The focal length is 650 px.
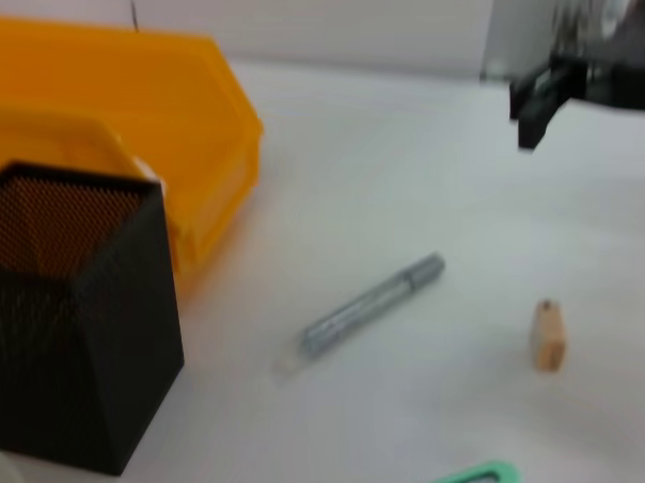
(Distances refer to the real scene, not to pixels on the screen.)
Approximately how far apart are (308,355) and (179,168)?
0.187 metres

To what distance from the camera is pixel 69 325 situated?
0.759 feet

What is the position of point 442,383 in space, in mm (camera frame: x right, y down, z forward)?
(61, 72, 330)

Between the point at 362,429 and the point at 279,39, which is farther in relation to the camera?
the point at 279,39

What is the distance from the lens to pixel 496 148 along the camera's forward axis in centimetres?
56.7

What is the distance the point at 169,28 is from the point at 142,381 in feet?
1.889

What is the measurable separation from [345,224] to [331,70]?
32.7 cm

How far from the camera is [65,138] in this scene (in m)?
0.321

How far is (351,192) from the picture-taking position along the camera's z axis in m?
0.496

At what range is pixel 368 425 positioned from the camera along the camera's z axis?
306 millimetres

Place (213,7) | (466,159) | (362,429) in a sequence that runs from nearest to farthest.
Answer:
(362,429) → (466,159) → (213,7)

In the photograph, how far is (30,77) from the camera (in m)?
0.452

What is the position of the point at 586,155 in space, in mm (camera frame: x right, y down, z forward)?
(224, -74, 558)

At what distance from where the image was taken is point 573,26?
216.4 cm

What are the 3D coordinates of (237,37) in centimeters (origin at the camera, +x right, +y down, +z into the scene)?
(-9.8, -23.7, 75.6)

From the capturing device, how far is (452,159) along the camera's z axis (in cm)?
54.7

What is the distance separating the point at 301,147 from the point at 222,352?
261 millimetres

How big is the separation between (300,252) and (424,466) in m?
0.178

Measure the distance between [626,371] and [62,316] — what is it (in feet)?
0.902

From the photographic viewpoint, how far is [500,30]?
2397mm

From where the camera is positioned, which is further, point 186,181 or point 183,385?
point 186,181

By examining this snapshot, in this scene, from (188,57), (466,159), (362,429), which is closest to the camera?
(362,429)
